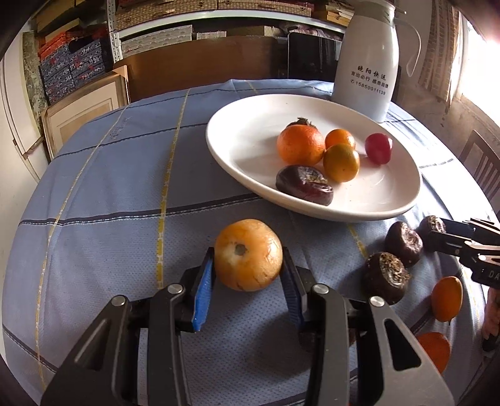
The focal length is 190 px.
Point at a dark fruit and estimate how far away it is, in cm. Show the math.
Pixel: (305, 184)
Endpoints: (277, 173), (333, 192)
Apparent size = sqrt((333 - 277)^2 + (192 - 173)^2) = 59 px
Physical size: about 4.7 cm
Depth = focal length * physical size / apparent size = 190 * 4.7 / 59 = 15.1 cm
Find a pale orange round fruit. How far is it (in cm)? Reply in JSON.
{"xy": [248, 254], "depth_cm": 9.8}
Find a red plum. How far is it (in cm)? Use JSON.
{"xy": [378, 148], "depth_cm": 18.1}
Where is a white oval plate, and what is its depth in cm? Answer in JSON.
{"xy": [237, 147], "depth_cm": 20.6}
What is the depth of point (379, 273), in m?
0.100
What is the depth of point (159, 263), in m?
0.130
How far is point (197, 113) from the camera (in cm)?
30.0
